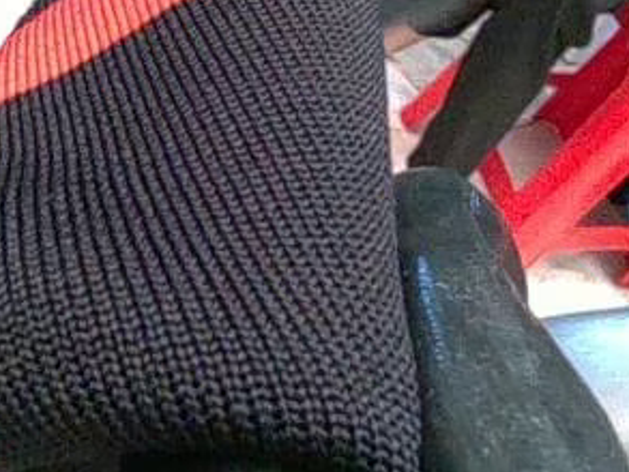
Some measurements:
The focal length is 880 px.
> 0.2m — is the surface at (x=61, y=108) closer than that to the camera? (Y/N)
Y.
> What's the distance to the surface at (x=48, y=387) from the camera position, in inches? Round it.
2in.
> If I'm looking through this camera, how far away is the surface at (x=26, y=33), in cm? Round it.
8cm.
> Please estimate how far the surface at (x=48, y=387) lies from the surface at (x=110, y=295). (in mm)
7mm.
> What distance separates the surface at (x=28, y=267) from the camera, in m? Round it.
0.06m.
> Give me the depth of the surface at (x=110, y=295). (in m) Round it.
0.06m.
